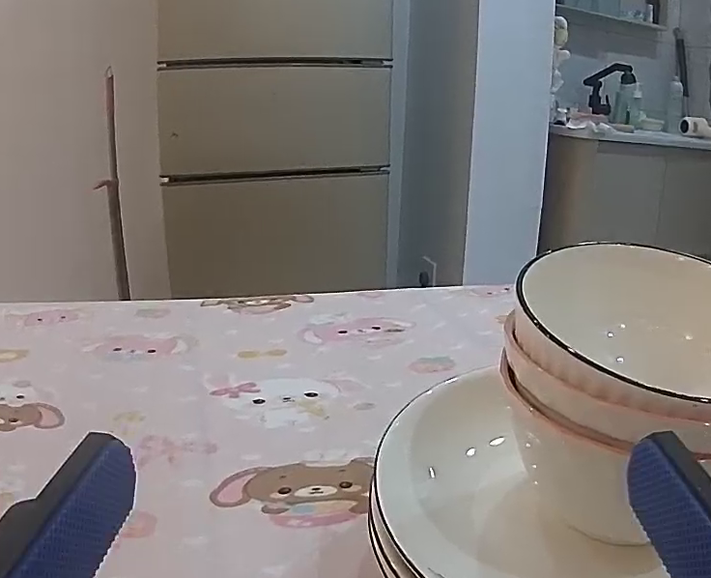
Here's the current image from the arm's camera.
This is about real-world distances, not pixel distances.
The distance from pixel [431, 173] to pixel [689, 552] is 1696 millimeters.
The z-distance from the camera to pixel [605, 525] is 186 millimeters.
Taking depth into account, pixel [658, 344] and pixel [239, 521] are 199 millimeters apart.
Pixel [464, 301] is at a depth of 537 millimeters.
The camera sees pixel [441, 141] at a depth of 1629 millimeters.
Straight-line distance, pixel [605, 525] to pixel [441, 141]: 1534 millimeters.
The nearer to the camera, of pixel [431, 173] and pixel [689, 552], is pixel [689, 552].
